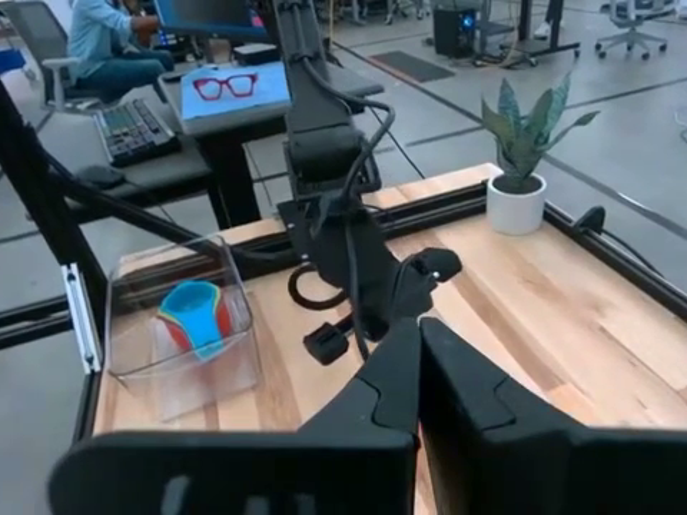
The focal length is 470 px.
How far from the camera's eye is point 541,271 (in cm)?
68.4

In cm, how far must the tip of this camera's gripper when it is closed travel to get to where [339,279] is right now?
27.8

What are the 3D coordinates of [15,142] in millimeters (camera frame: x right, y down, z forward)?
(-388, -136, 570)

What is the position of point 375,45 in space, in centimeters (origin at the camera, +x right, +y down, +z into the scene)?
(39.2, -253.1, 550.7)

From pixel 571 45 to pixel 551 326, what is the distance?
16.294 feet

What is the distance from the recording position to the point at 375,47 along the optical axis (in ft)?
17.738

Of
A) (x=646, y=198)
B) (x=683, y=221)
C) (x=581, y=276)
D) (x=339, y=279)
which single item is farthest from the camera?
(x=646, y=198)

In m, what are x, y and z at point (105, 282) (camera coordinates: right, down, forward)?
(-0.354, 0.037, 0.711)

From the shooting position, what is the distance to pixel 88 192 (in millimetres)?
638

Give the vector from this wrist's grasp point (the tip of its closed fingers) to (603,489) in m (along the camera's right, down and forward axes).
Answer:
(0.002, -0.001, -0.075)

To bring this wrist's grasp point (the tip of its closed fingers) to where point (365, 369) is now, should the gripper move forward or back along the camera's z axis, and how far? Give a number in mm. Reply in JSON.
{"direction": "back", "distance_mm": 30}

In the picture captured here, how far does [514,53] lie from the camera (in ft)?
14.690

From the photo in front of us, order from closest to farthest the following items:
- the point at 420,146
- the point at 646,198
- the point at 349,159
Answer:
the point at 349,159
the point at 646,198
the point at 420,146

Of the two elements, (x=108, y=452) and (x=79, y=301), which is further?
(x=79, y=301)

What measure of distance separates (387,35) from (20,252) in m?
4.778

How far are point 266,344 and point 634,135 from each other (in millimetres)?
3290

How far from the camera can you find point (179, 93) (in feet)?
4.044

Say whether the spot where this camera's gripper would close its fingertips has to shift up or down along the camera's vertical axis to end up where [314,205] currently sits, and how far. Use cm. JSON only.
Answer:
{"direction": "up", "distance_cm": 6.6}

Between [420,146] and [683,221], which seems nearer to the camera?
[683,221]

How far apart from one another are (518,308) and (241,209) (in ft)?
2.346

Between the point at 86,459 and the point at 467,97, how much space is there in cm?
424.5

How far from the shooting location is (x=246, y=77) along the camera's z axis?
1191mm

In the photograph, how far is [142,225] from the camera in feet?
2.241

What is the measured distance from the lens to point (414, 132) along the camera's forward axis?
3407 millimetres

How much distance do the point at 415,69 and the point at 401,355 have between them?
5.176 metres

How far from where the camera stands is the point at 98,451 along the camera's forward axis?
36 mm

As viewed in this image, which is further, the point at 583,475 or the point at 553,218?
the point at 553,218
